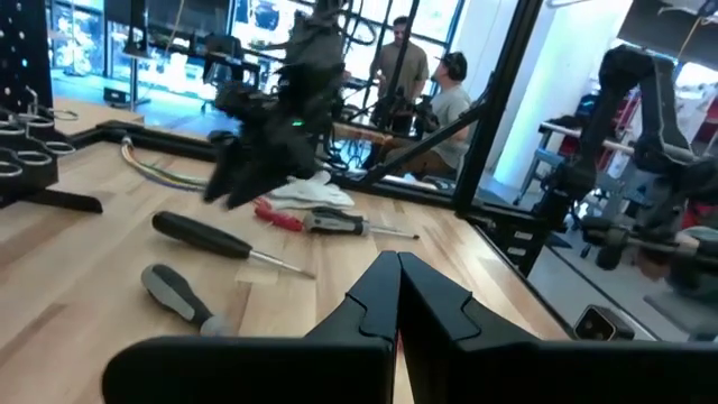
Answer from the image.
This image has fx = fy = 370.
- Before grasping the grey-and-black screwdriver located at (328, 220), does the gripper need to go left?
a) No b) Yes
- b
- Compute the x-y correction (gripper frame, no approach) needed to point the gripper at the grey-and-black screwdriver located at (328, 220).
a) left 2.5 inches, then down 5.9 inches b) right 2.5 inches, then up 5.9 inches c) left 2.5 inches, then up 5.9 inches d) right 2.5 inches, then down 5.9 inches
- a
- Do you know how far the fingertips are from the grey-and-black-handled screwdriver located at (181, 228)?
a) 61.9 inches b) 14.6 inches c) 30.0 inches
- b
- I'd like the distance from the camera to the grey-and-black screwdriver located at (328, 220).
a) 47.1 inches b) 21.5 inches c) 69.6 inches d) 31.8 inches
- b
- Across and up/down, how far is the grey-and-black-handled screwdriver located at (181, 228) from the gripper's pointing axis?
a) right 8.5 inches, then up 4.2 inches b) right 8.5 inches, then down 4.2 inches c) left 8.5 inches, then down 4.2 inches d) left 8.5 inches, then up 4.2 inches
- c
